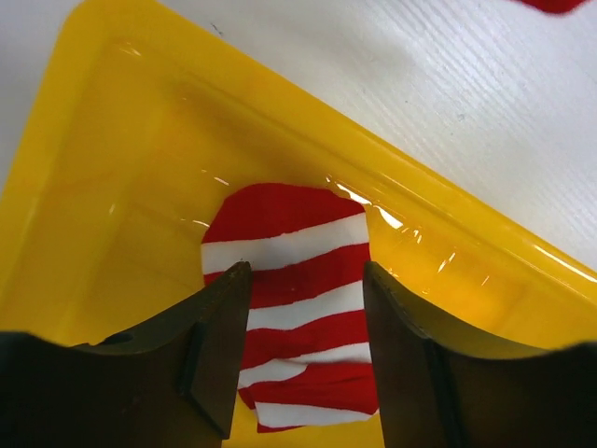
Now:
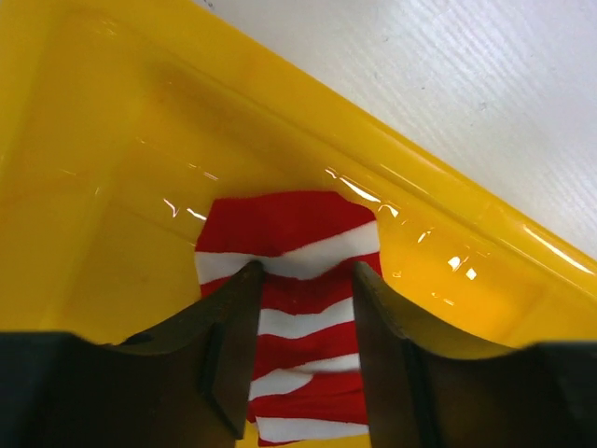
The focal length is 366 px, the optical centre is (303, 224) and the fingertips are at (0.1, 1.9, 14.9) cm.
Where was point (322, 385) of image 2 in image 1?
[317, 374]
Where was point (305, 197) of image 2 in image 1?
[302, 196]
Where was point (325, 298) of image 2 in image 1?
[320, 287]
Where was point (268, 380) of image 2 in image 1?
[264, 368]
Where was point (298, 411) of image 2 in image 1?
[295, 397]
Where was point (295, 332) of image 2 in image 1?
[289, 323]
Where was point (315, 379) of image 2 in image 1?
[310, 368]
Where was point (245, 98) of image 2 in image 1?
[251, 110]
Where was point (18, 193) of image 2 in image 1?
[57, 191]
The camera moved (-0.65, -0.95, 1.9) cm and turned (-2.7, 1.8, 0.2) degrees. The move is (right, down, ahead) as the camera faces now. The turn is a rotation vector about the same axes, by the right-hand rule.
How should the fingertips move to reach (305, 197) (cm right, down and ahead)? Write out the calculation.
Same point in image 1: (302, 196)
Lens distortion: small
With the camera's turn undone = (302, 196) rotated by (2.7, -1.8, -0.2) degrees = (290, 179)
Disparity in y = 179 - 197 = -18 px
Pixels from centre = 179 - 224 = -45 px
Depth = (focal length · move down - pixels from centre · move ahead) / disparity = (366 · (-0.95) - (-45) · 1.9) / (-18) = (-347.7 - (-85.5)) / (-18) = -262.2 / (-18) = 14.6 cm
Right of the camera = (x - centre x) · depth / focal length = (305 - 303) · 14.6 / 366 = 0.1 cm
Down from the camera = (y - centre y) · depth / focal length = (197 - 224) · 14.6 / 366 = -1.1 cm
From the fingertips = (right, down, depth) - fingertips = (0.1, -1.1, 14.6) - (0.1, 1.9, 14.9) = (0.0, -3.0, -0.3) cm
Would closing now pinch that exact spot? no
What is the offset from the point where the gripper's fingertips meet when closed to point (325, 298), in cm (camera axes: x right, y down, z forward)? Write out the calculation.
Same point in image 1: (320, 287)
Lens distortion: small
With the camera's turn undone = (320, 287) rotated by (2.7, -1.8, -0.2) degrees = (309, 269)
Disparity in y = 269 - 298 = -29 px
Pixels from centre = 269 - 224 = 45 px
Depth = (focal length · move down - pixels from centre · move ahead) / disparity = (366 · (-0.95) - 45 · 1.9) / (-29) = (-347.7 - 85.5) / (-29) = -433.2 / (-29) = 14.9 cm
Right of the camera = (x - centre x) · depth / focal length = (325 - 303) · 14.9 / 366 = 0.9 cm
Down from the camera = (y - centre y) · depth / focal length = (298 - 224) · 14.9 / 366 = 3.0 cm
From the fingertips = (right, down, depth) - fingertips = (0.9, 3.0, 14.9) - (0.1, 1.9, 14.9) = (0.8, 1.1, 0.0) cm
Would closing now pinch that exact spot? yes
